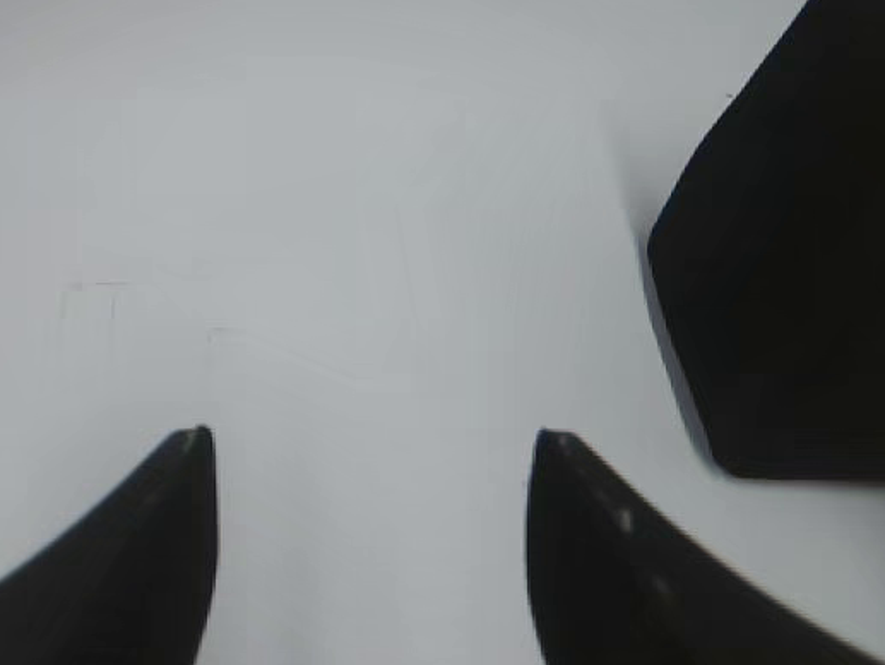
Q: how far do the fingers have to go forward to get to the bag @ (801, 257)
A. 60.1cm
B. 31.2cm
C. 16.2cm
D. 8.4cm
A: C
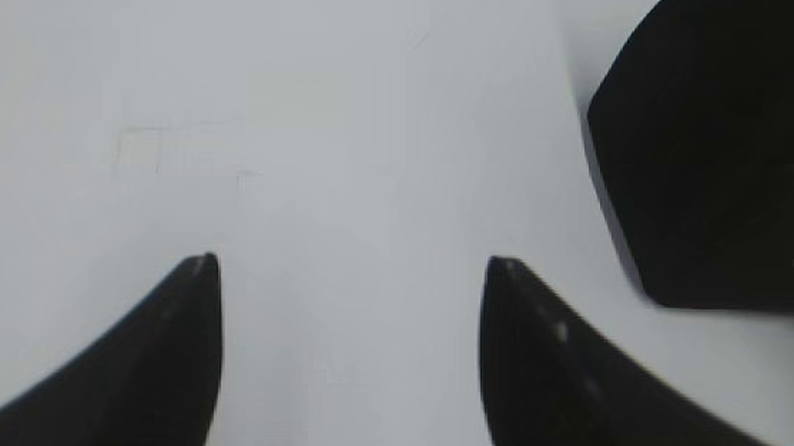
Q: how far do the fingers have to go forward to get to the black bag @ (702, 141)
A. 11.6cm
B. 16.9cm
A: B
